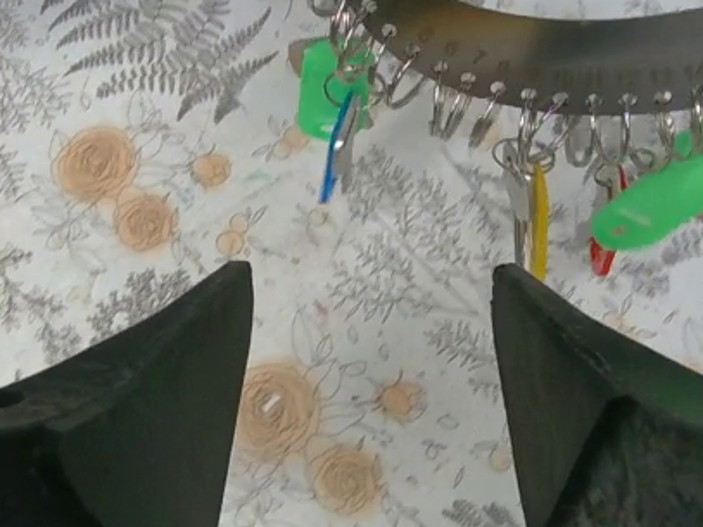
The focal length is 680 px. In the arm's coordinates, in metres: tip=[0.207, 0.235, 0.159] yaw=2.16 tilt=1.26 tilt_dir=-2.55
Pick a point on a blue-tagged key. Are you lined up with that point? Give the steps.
Blue-tagged key: at (342, 126)
Where the gripper would land if lowered straight down: (385, 373)
Gap right in the picture ~ -0.010 m
Gap up in the picture ~ 0.059 m
Picture right, in the arm's axes = (cos(yaw), sin(yaw)) = (cos(2.16), sin(2.16)) = (-0.556, 0.831)
Picture up, in the arm's axes = (-sin(yaw), cos(yaw)) = (-0.831, -0.556)
Move = gap right * picture right + gap up * picture up = -0.010 * (-0.556, 0.831) + 0.059 * (-0.831, -0.556) = (-0.043, -0.041) m
Target = tip + move = (0.207, 0.235) + (-0.043, -0.041) = (0.164, 0.194) m
Length of the move = sqrt((-0.043)**2 + (-0.041)**2) = 0.059 m
Lined up (within 0.02 m)? 0.059 >= 0.02, so no
